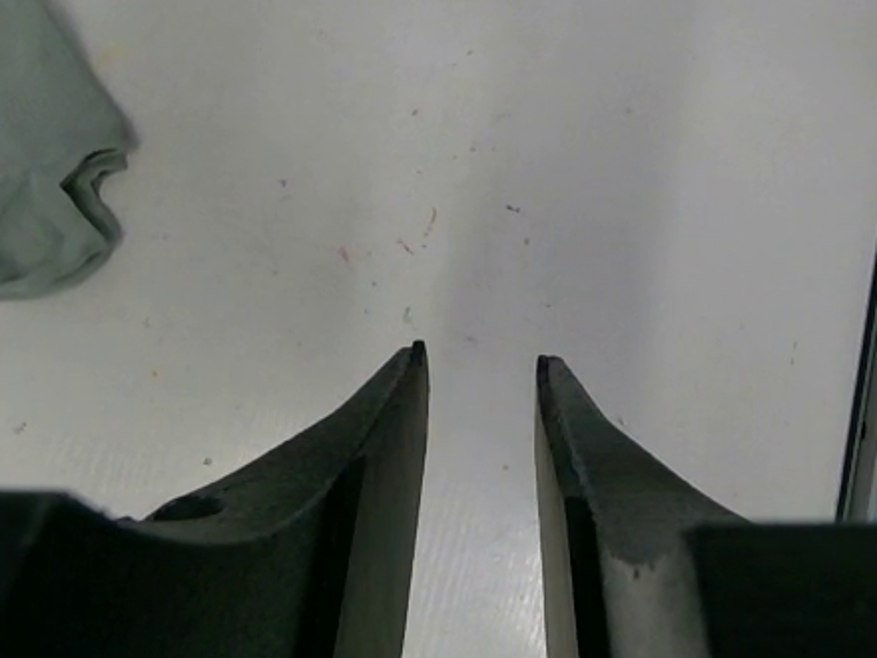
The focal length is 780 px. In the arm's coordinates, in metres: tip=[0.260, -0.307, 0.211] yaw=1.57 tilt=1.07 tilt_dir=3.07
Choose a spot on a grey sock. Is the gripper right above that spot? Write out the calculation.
Grey sock: pixel (4, 132)
Spot straight below the gripper: (441, 398)
Error right in the image ≈ -0.186 m
Error up in the image ≈ 0.106 m
Image right, in the arm's axes = (cos(yaw), sin(yaw)) = (cos(1.57), sin(1.57)) = (0.001, 1.000)
Image up, in the arm's axes = (-sin(yaw), cos(yaw)) = (-1.000, 0.001)
Move = error right × image right + error up × image up = -0.186 × (0.001, 1.000) + 0.106 × (-1.000, 0.001) = (-0.106, -0.186) m
Goal = tip + move = (0.260, -0.307) + (-0.106, -0.186) = (0.154, -0.493) m
Distance to move = √((-0.106)² + (-0.186)²) = 0.214 m
Lined up (within 0.02 m)? 0.214 ≥ 0.02, so no
